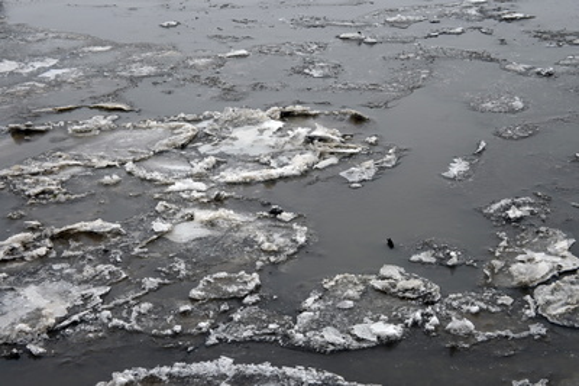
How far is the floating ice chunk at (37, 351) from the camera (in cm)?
1953.9
